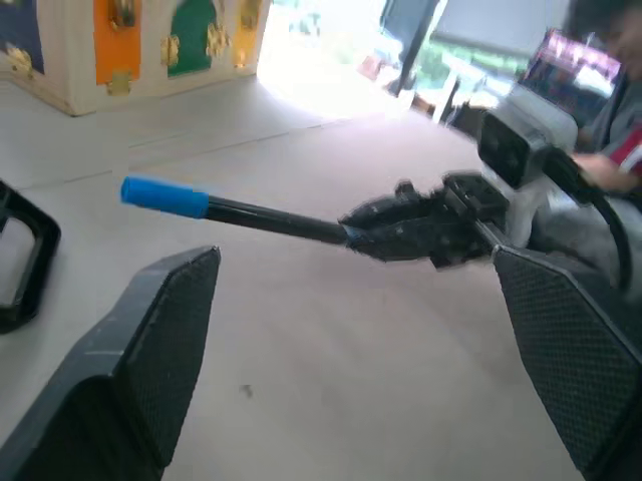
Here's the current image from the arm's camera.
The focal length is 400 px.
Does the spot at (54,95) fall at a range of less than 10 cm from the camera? No.
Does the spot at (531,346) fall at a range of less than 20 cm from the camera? Yes.
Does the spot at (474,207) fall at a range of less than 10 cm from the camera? No.
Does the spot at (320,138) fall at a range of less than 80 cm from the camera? Yes.
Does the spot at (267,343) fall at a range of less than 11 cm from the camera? No.
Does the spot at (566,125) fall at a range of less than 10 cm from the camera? No.
